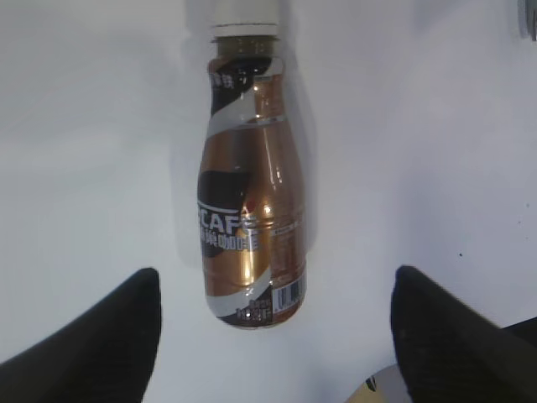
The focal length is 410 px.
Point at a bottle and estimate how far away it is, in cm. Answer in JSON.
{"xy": [250, 184], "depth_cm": 19.4}
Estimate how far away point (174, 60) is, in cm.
22.6
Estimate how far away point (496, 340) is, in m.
0.080
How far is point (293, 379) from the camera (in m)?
0.304
